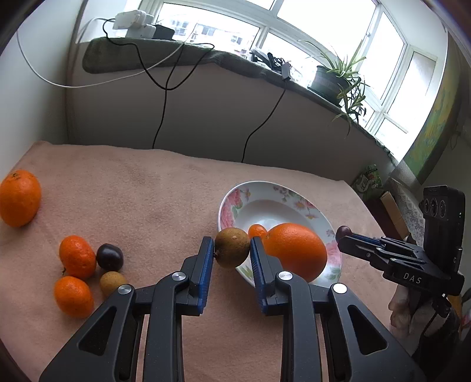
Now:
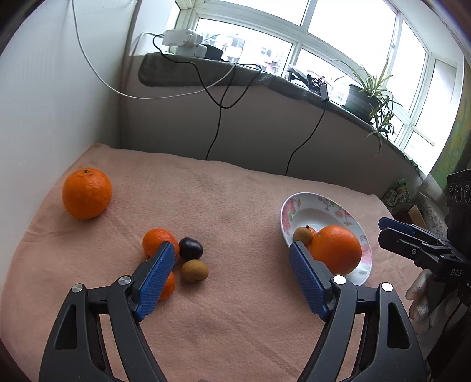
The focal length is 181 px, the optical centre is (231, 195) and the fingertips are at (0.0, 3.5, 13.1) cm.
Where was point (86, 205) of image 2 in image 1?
[13, 212]
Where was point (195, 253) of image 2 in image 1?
[113, 263]
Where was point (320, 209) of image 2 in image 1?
[276, 201]
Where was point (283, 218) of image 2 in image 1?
[222, 215]
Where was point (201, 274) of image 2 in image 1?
[117, 290]
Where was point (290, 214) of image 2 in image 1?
[235, 208]
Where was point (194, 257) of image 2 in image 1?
[113, 268]
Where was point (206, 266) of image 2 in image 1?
[125, 279]
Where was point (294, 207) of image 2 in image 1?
[240, 200]
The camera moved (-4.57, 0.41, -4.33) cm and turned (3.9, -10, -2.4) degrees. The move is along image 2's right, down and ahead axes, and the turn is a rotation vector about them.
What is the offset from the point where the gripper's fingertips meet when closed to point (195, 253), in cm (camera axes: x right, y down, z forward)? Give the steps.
In image 1: (113, 263)
Lens distortion: too large to triangulate
Depth ≈ 18.2 cm
Right of the camera ≈ -3.9 cm
Down from the camera ≈ 6.1 cm
From the fingertips = (right, down, depth) - fingertips = (-3.9, 6.1, 18.2) - (0.0, 3.5, 13.1) = (-3.9, 2.6, 5.1) cm
Would closing now pinch that exact spot? no
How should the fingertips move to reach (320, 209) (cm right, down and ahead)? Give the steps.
In image 1: (276, 201)
Lens distortion: too large to triangulate
Depth ≈ 28.9 cm
Right of the camera ≈ 15.4 cm
Down from the camera ≈ 2.5 cm
From the fingertips = (right, down, depth) - fingertips = (15.4, 2.5, 28.9) - (0.0, 3.5, 13.1) = (15.4, -1.0, 15.8) cm
Would closing now pinch that exact spot? no
